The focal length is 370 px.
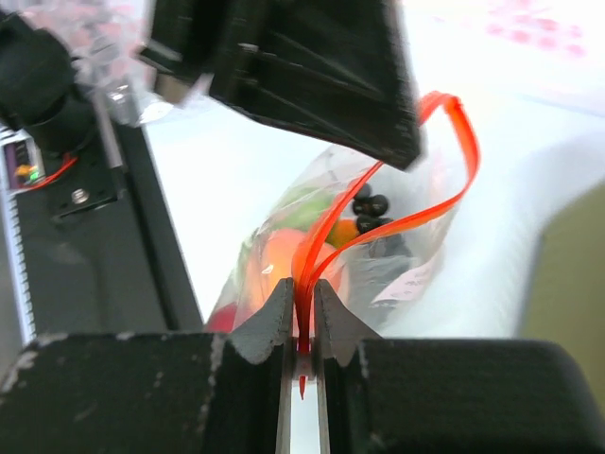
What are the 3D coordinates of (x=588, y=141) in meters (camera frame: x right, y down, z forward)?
(0.364, -0.114, 0.472)

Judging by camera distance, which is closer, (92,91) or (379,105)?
(379,105)

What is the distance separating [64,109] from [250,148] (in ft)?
0.645

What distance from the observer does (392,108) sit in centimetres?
14.6

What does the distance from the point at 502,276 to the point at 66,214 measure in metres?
0.483

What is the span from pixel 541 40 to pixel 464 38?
11.3cm

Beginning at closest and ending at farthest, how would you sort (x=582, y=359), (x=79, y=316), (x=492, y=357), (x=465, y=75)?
(x=492, y=357) < (x=582, y=359) < (x=79, y=316) < (x=465, y=75)

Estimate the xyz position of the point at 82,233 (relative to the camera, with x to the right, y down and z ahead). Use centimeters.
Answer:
(-24.3, 0.4, 39.7)

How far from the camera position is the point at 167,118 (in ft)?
1.489

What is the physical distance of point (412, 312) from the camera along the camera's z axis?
1.274 feet

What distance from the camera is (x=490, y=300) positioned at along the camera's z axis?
0.396 m

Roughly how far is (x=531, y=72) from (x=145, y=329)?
583 millimetres

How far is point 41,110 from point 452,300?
0.450 metres

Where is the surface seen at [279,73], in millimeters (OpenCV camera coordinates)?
(-11, -60, 142)

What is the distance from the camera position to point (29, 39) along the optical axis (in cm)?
31.8

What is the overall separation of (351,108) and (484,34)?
19.43 inches

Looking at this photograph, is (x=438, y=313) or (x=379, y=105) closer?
(x=379, y=105)

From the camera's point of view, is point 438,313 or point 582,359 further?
point 438,313

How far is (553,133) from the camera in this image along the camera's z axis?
47.4 centimetres

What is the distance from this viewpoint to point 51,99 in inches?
13.63

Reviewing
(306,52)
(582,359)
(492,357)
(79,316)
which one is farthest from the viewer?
(79,316)

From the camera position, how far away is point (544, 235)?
1.223 feet

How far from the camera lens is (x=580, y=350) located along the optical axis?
0.776ft
